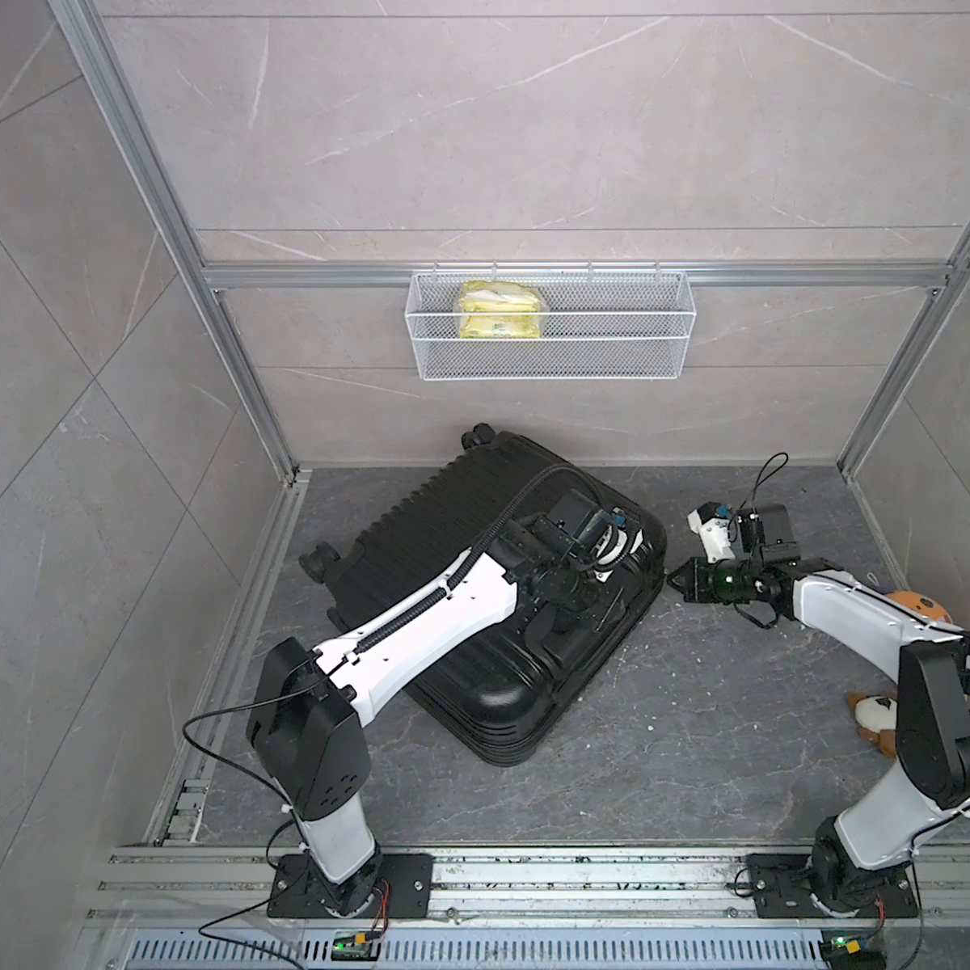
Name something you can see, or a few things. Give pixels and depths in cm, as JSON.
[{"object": "yellow packet in basket", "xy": [475, 296], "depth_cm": 88.3}, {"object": "white wire mesh basket", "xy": [590, 326], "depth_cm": 91.3}, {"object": "aluminium base rail", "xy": [641, 909], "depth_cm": 74.4}]
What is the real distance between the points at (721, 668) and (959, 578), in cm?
42.7
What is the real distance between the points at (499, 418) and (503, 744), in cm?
64.4
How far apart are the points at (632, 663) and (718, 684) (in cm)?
13.6
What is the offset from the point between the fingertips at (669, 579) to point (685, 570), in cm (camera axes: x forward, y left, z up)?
-3.9, -1.5, 1.9
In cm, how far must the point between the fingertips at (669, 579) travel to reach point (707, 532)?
11.1
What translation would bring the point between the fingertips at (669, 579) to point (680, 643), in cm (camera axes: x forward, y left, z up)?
3.3, -2.5, -10.9
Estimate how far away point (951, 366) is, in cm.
97.0
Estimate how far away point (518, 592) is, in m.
0.55
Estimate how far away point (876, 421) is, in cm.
115.8
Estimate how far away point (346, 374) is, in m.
1.10
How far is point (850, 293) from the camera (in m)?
0.98
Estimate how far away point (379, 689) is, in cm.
46.8
